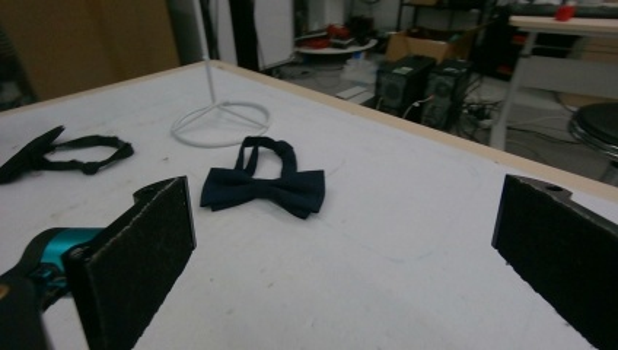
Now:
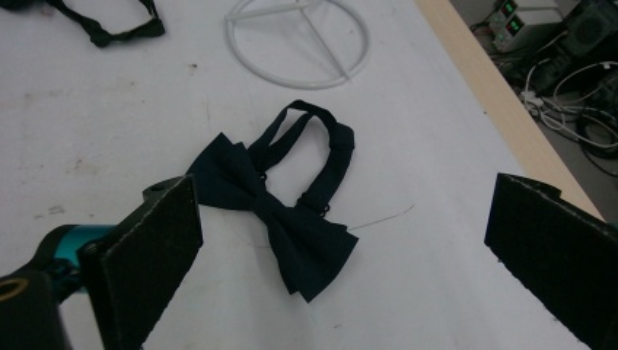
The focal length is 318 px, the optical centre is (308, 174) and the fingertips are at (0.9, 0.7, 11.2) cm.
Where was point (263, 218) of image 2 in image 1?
[264, 195]
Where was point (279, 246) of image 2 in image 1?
[284, 198]
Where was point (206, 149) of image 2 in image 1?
[206, 180]
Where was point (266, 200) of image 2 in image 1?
[261, 182]
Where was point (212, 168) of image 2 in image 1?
[214, 186]
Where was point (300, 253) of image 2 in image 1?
[300, 194]
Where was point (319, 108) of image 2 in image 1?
[261, 137]
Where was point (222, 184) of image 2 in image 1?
[225, 190]
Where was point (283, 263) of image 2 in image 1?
[292, 206]
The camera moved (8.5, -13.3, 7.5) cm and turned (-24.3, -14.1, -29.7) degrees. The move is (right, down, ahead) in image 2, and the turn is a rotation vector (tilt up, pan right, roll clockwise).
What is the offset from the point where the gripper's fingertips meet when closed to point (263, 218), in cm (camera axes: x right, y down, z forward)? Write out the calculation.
In image 1: (264, 195)
Lens distortion: small
With the camera's turn undone = (264, 195) rotated by (24.3, 14.1, 29.7) degrees = (372, 55)
Disparity in y = 55 - 218 = -163 px
Pixels from centre = 55 - 174 = -119 px
Depth = (focal length * move down - pixels from centre * move ahead) / disparity = (318 * (-13.3) - (-119) * 7.5) / (-163) = (-4229.4 - (-892.5)) / (-163) = -3336.9 / (-163) = 20.5 cm
Right of the camera = (x - centre x) * depth / focal length = (263 - 308) * 20.5 / 318 = -2.9 cm
Down from the camera = (y - centre y) * depth / focal length = (218 - 174) * 20.5 / 318 = 2.8 cm
From the fingertips = (right, down, depth) - fingertips = (-2.9, 2.8, 20.5) - (0.9, 0.7, 11.2) = (-3.8, 2.1, 9.3) cm
Between the fingers? no
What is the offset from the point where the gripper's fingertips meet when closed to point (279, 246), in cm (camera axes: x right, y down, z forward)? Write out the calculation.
In image 1: (284, 198)
Lens distortion: small
With the camera's turn undone = (284, 198) rotated by (24.3, 14.1, 29.7) degrees = (389, 68)
Disparity in y = 68 - 246 = -178 px
Pixels from centre = 68 - 174 = -106 px
Depth = (focal length * move down - pixels from centre * move ahead) / disparity = (318 * (-13.3) - (-106) * 7.5) / (-178) = (-4229.4 - (-795)) / (-178) = -3434.4 / (-178) = 19.3 cm
Right of the camera = (x - centre x) * depth / focal length = (279 - 308) * 19.3 / 318 = -1.8 cm
Down from the camera = (y - centre y) * depth / focal length = (246 - 174) * 19.3 / 318 = 4.4 cm
From the fingertips = (right, down, depth) - fingertips = (-1.8, 4.4, 19.3) - (0.9, 0.7, 11.2) = (-2.7, 3.7, 8.1) cm
Between the fingers? no
